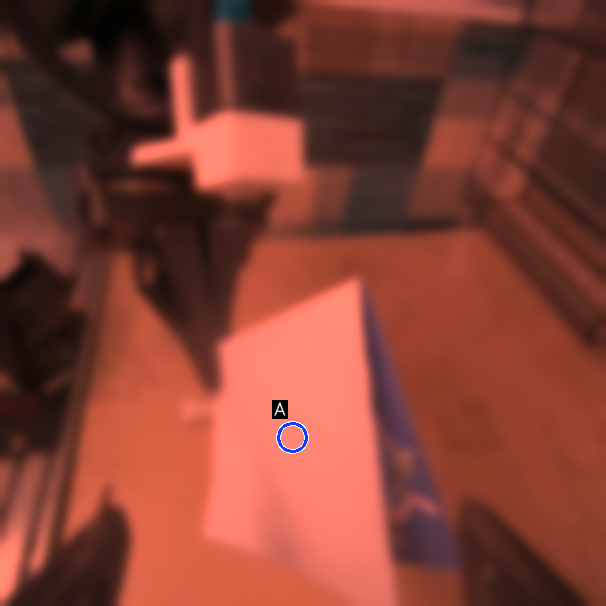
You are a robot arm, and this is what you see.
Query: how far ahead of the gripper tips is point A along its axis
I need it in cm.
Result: 4.7 cm
